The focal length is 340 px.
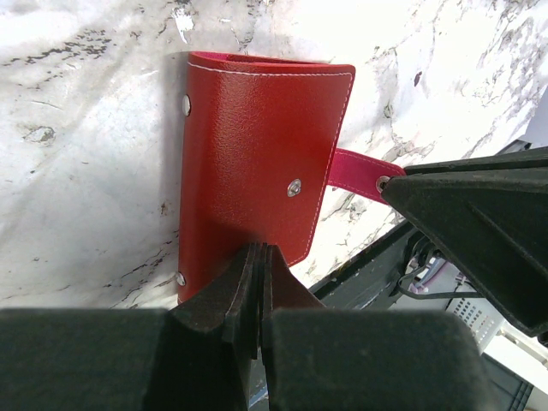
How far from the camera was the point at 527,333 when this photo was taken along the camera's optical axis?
12.8 centimetres

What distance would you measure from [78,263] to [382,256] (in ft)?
0.917

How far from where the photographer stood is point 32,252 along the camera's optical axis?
101 millimetres

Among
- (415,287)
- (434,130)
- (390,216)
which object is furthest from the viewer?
(415,287)

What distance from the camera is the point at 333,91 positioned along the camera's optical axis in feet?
0.435

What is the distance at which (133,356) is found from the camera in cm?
3.1

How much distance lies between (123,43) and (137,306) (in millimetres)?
101

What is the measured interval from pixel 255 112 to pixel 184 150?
1.09 inches

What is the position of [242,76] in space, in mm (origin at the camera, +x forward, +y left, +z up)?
(101, 10, 40)

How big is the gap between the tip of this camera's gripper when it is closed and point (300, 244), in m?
0.035

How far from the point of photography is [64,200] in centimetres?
10.1

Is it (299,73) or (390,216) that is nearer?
(299,73)

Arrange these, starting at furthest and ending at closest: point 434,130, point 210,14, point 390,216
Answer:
point 390,216 > point 434,130 > point 210,14

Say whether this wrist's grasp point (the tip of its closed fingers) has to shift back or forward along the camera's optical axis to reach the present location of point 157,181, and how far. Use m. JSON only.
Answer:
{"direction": "back", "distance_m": 0.028}

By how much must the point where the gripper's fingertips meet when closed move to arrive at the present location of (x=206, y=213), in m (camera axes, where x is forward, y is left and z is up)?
(-0.027, 0.019, 0.017)

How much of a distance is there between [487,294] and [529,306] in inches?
0.56

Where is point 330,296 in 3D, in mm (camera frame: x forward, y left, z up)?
(291, -47, -75)

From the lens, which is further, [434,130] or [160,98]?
[434,130]

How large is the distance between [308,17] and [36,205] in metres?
0.119

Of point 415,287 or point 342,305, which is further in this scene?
point 415,287

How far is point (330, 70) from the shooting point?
125 millimetres

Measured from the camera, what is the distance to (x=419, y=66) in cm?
21.5

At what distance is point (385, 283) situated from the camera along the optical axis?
1.250 feet

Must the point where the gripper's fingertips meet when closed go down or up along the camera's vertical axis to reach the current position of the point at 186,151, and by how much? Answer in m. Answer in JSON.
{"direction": "up", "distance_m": 0.038}

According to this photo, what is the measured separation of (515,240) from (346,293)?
0.647ft

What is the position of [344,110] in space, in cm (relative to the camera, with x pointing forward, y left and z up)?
(14.5, -2.9, 4.3)

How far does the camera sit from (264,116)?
115 mm
